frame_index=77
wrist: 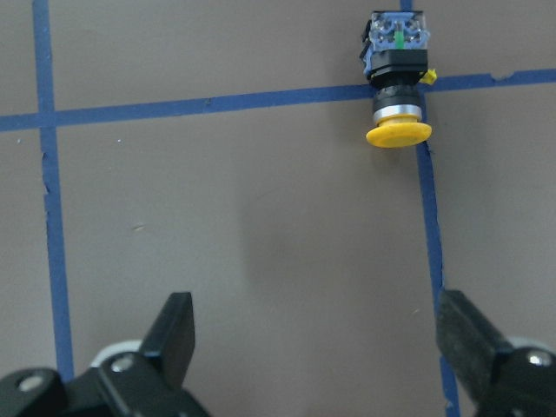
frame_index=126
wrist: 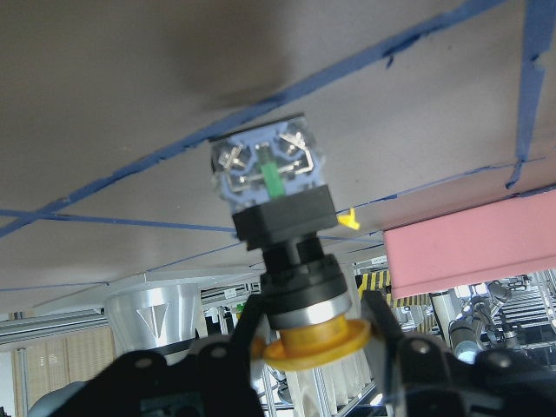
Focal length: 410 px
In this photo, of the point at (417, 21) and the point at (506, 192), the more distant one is the point at (506, 192).
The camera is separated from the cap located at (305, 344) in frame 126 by 12 centimetres.
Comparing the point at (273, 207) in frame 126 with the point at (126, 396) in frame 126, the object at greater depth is the point at (273, 207) in frame 126.
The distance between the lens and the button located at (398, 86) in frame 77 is 24 centimetres.
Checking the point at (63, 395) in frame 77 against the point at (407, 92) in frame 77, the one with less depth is the point at (63, 395) in frame 77.
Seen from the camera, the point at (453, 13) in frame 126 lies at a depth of 12 centimetres.
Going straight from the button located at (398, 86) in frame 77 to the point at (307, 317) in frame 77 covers 15 centimetres.
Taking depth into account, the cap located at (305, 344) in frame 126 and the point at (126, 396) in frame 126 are 5 centimetres apart.
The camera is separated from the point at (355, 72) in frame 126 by 14 centimetres.
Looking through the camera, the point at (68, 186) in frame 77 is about 25 centimetres away.
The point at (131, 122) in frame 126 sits 14 centimetres from the camera.
